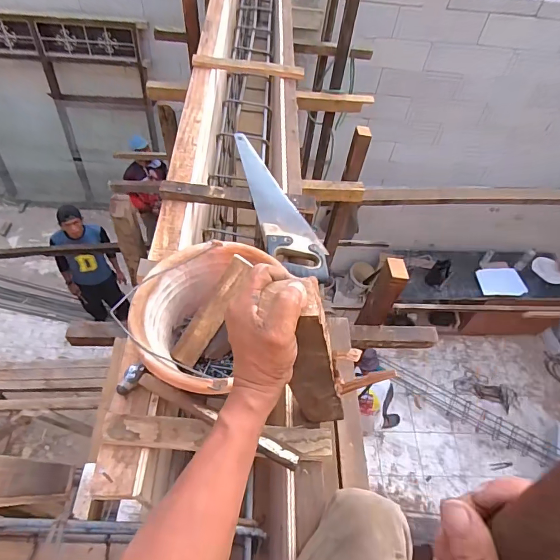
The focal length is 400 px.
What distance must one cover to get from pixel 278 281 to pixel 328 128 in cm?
202.5

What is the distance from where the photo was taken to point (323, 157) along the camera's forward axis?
7.537 feet

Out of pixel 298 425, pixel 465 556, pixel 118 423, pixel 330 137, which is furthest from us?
pixel 330 137

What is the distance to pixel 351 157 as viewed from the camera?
1.54 m

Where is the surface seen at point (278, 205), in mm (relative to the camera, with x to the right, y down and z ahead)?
(-3, -159, 869)

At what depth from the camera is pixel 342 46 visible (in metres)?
1.85

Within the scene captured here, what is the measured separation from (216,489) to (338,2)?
2518 mm

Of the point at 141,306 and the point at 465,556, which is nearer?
the point at 465,556

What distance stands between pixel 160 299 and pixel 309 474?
0.35 meters

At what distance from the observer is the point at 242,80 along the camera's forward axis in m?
1.35

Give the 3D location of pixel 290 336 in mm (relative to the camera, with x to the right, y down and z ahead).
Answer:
(9, 51, 360)

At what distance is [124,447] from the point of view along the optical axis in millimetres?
578

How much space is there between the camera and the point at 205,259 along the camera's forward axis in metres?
0.68

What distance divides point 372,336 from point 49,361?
83.09 inches

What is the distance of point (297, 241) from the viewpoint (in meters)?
0.81

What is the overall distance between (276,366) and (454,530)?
0.18m

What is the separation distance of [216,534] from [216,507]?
1.8 cm

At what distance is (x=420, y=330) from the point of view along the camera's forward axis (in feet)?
4.03

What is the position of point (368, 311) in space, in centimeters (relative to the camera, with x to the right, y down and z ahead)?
(26.8, 9.4, 122.5)

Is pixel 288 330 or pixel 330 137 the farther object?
pixel 330 137

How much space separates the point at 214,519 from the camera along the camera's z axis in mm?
317

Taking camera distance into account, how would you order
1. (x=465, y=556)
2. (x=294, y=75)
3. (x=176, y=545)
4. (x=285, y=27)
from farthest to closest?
1. (x=285, y=27)
2. (x=294, y=75)
3. (x=176, y=545)
4. (x=465, y=556)

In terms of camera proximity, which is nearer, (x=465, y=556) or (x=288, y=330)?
(x=465, y=556)
